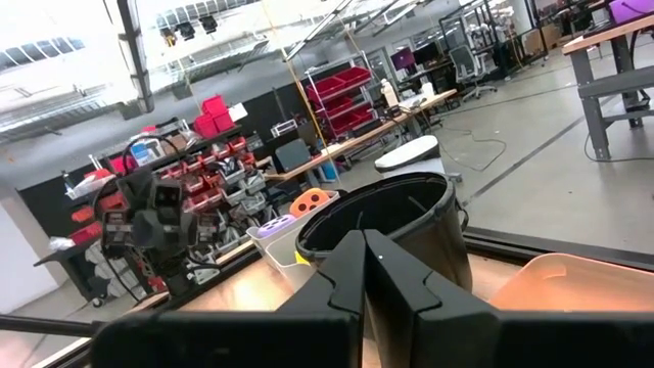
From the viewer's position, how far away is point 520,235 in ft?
6.34

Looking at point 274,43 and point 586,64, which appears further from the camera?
point 274,43

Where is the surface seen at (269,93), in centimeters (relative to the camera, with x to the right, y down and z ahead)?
(-86.3, -136.8, 483.0)

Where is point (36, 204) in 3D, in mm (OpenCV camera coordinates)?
(-3510, 215, 3927)

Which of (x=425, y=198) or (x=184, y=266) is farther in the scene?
(x=184, y=266)

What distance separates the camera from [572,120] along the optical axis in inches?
126.07

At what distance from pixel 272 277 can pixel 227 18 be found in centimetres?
451.7

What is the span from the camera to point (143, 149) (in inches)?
86.39

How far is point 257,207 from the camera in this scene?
239.0 centimetres

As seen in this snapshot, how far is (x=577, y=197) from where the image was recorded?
203.2 cm

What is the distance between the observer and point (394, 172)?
2172 mm

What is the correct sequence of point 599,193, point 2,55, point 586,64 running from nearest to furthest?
point 599,193 → point 586,64 → point 2,55

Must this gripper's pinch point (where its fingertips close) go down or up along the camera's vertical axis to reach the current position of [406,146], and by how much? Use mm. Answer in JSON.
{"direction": "up", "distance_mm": 311}

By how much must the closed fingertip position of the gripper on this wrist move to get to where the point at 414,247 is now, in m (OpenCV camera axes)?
(0.062, 0.033, 0.169)

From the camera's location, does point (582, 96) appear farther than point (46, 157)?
No

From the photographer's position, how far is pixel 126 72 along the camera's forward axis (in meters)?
4.03

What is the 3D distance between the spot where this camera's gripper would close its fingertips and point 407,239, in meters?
0.18

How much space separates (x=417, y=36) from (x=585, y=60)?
11.469ft

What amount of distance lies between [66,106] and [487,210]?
474.4 centimetres

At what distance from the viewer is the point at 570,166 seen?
242.9 cm

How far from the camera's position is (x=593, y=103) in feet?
7.40

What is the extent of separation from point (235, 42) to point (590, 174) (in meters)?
4.27

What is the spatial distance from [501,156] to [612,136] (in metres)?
0.81

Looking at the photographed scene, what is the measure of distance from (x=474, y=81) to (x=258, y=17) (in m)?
3.54

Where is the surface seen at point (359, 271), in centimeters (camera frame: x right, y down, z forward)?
(0.7, 1.9, 7.4)

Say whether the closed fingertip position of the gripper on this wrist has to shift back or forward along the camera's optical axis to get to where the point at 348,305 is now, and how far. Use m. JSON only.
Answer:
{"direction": "back", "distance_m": 0.050}

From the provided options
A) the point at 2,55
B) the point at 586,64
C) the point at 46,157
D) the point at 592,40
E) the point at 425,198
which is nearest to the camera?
the point at 425,198
